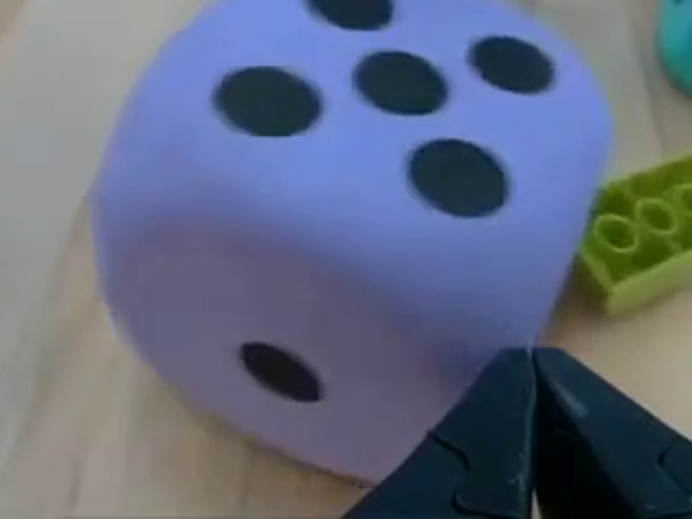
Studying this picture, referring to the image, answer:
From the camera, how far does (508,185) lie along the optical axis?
0.110m

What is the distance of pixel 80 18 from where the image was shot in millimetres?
247

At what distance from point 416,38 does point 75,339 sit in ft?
0.350

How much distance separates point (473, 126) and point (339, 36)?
3.0 cm

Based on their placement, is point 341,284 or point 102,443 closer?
point 341,284

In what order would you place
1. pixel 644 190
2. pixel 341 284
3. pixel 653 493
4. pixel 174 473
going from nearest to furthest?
pixel 653 493
pixel 341 284
pixel 174 473
pixel 644 190

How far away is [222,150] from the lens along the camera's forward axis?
4.30 inches

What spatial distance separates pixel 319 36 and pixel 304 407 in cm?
6.6

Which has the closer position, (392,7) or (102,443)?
(392,7)

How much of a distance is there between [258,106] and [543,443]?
0.066m

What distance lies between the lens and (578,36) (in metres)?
0.276

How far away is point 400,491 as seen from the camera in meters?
0.063

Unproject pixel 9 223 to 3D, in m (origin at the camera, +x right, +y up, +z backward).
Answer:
(-0.083, 0.009, -0.196)

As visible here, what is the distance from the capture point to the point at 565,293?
19.8 centimetres

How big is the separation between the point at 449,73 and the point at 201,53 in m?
0.041

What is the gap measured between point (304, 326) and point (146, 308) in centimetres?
3.1

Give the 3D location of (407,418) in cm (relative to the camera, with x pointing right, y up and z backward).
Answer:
(1.1, -2.7, -12.3)

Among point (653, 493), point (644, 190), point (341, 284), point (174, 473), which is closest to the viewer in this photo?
point (653, 493)

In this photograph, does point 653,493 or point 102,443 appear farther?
point 102,443

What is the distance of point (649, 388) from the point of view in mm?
182

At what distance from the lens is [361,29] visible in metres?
0.129

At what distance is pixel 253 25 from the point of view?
0.412 feet

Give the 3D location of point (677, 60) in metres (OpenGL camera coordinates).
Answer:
(0.127, 0.077, -0.256)
